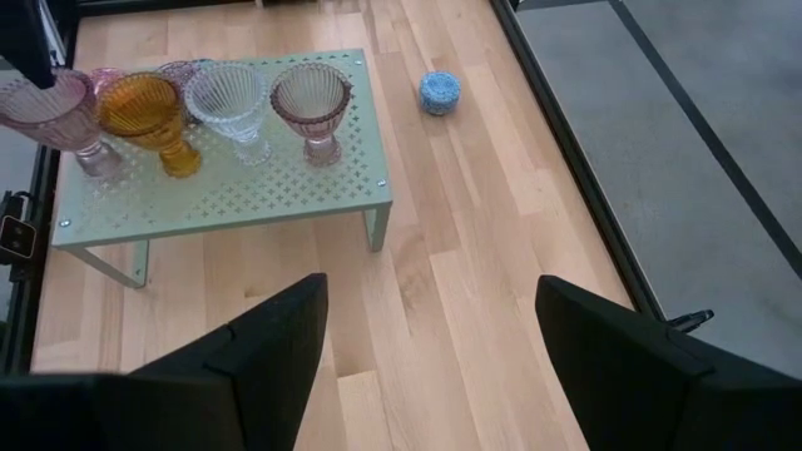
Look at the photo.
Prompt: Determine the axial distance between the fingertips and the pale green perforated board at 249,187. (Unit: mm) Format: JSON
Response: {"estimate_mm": 298}

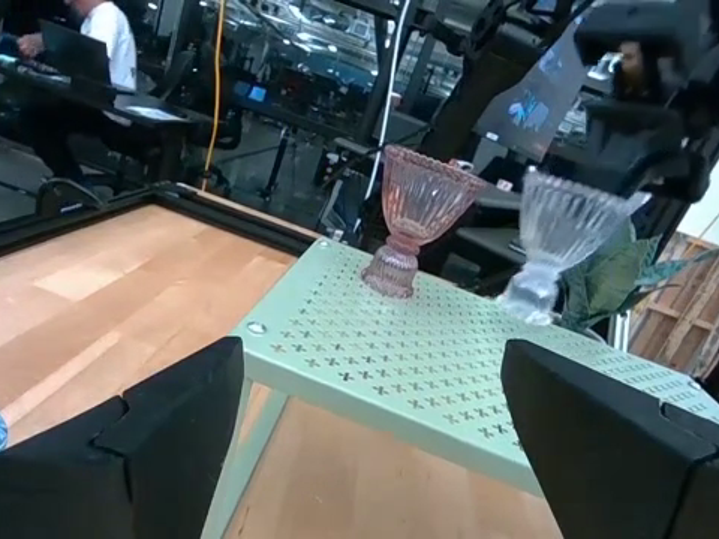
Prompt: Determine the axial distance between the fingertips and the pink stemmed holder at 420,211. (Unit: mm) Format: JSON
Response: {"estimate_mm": 198}

